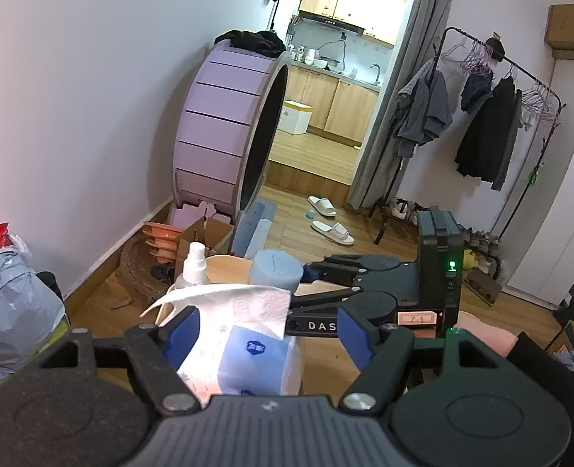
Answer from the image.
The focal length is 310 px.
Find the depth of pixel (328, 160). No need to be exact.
That's 2.5 meters.

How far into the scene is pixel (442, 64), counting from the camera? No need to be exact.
I'd estimate 1.5 meters.

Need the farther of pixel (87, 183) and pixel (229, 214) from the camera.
I think pixel (229, 214).

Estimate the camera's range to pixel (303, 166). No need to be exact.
Close to 2.2 meters.

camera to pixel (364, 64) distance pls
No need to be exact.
I'd estimate 3.2 meters.

